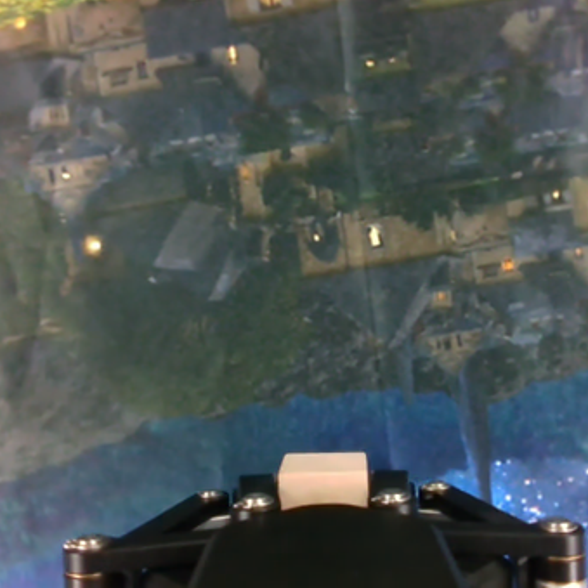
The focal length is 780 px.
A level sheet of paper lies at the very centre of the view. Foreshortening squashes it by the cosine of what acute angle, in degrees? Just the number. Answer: 5
